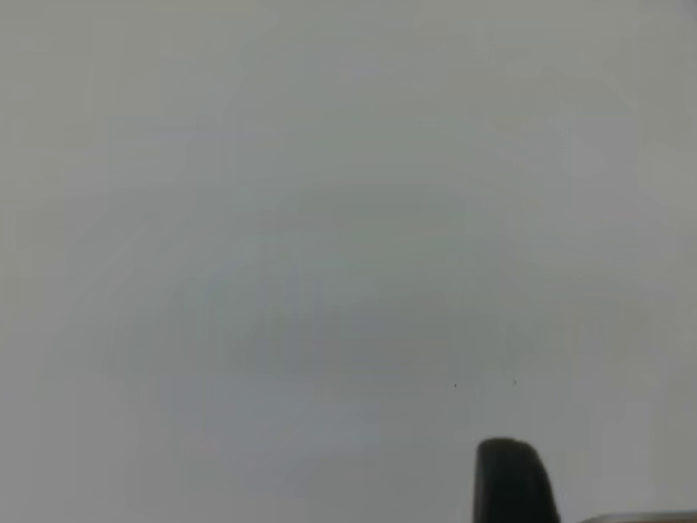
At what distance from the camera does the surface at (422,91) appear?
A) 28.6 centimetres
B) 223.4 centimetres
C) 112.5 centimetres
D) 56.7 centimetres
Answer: D) 56.7 centimetres
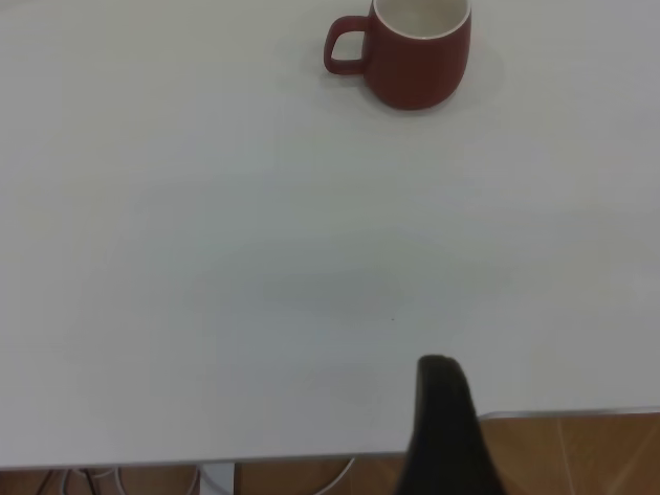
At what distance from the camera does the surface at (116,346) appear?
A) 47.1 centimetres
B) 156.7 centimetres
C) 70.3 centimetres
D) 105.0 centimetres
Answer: A) 47.1 centimetres
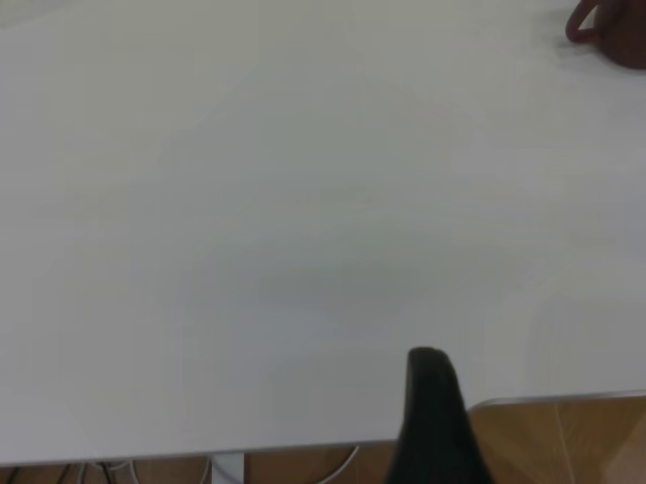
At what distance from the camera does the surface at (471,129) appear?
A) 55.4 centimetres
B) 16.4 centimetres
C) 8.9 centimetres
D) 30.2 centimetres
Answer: A) 55.4 centimetres
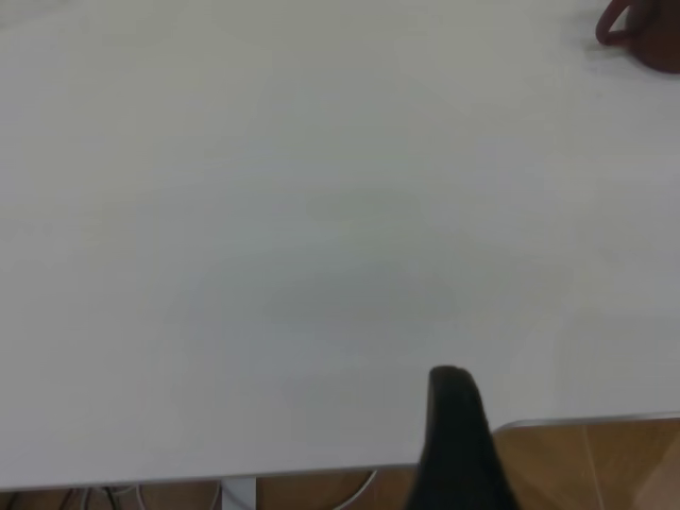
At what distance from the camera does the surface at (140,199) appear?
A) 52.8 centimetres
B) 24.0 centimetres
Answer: A) 52.8 centimetres
